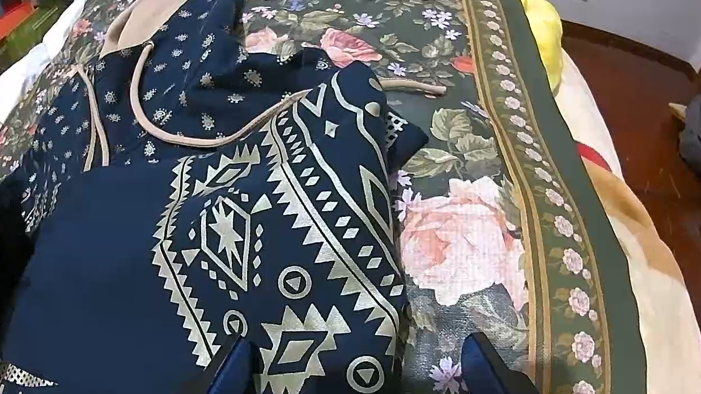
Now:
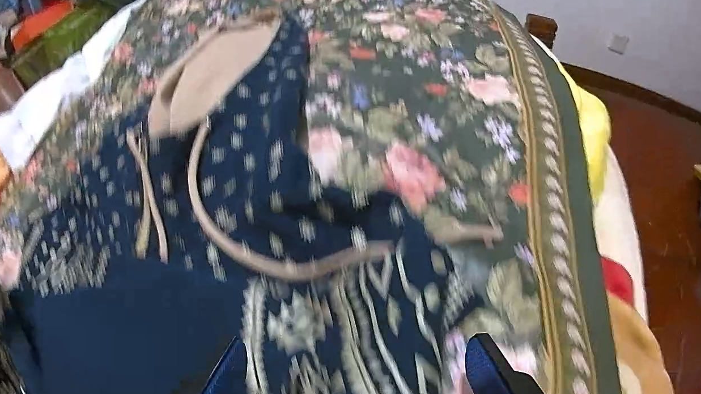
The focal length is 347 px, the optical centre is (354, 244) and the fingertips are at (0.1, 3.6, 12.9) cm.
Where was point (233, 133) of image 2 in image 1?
[174, 49]
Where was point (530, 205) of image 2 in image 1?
[476, 73]
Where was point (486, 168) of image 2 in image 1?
[427, 48]
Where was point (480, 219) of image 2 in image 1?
[420, 80]
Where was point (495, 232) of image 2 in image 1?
[437, 87]
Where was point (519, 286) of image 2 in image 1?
[469, 127]
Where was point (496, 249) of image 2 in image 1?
[439, 100]
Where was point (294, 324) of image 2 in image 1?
[220, 177]
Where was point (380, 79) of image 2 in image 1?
out of view
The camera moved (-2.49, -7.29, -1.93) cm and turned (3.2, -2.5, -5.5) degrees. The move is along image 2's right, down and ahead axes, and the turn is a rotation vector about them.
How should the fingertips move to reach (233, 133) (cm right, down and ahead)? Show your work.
In image 1: (174, 49)
Lens distortion: too large to triangulate
Estimated depth ≈ 26.2 cm
Right of the camera ≈ -10.0 cm
Down from the camera ≈ -9.1 cm
Offset = (right, down, depth) - fingertips = (-10.0, -9.1, 26.2) - (0.1, 3.6, 12.9) = (-10.1, -12.7, 13.3) cm
Would closing now pinch that exact spot? no
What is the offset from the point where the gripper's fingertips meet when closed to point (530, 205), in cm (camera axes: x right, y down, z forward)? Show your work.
In image 1: (476, 73)
Lens distortion: too large to triangulate
Estimated depth ≈ 24.2 cm
Right of the camera ≈ 13.5 cm
Down from the camera ≈ -3.0 cm
Offset = (right, down, depth) - fingertips = (13.5, -3.0, 24.2) - (0.1, 3.6, 12.9) = (13.4, -6.6, 11.3) cm
Would closing now pinch that exact spot? no
